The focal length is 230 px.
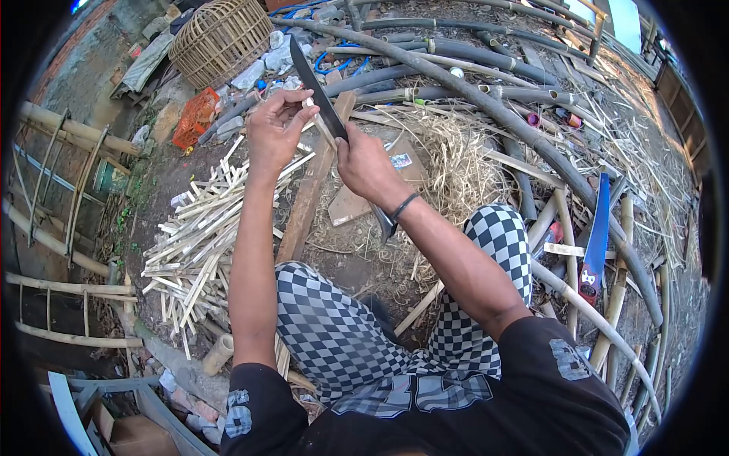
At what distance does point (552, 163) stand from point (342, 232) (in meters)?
0.780

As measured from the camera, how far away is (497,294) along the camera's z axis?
0.851ft

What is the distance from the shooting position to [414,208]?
28.9 centimetres

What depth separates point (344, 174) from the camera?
0.316 meters

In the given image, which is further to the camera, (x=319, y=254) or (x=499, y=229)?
(x=319, y=254)

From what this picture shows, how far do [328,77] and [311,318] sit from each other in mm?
1149

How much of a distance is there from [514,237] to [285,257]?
0.672 metres

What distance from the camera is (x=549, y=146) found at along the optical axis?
0.565m

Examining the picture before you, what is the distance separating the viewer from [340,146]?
0.337m

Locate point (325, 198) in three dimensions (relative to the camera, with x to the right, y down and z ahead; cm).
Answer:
(-12.6, -9.3, 82.0)

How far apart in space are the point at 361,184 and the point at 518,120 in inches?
27.54

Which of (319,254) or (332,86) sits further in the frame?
(332,86)

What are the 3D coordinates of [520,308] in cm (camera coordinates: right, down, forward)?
(22.2, 11.7, 25.5)

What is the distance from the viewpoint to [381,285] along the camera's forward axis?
0.705 meters

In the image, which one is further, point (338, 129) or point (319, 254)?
point (319, 254)

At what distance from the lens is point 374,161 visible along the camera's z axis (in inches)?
11.78

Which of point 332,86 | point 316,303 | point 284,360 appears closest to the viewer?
point 316,303

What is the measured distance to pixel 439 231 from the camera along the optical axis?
0.936ft

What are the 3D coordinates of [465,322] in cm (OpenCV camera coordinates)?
(18.4, 17.2, 35.6)

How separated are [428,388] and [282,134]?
389mm

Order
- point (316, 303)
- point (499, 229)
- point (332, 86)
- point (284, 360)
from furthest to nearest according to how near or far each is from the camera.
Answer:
point (332, 86), point (284, 360), point (316, 303), point (499, 229)

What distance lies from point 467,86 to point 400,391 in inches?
37.16

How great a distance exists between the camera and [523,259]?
1.020 feet
